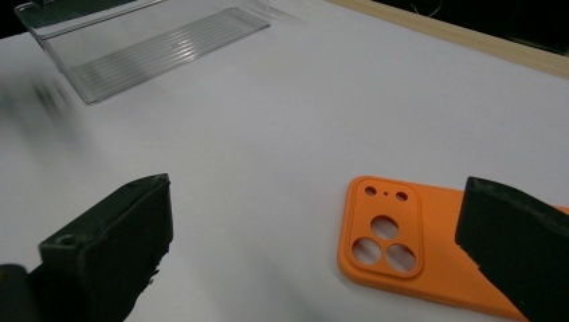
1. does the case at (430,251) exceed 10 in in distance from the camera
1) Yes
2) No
2
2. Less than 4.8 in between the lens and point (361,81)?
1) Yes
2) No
2
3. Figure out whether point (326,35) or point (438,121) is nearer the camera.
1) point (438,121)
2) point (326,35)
1
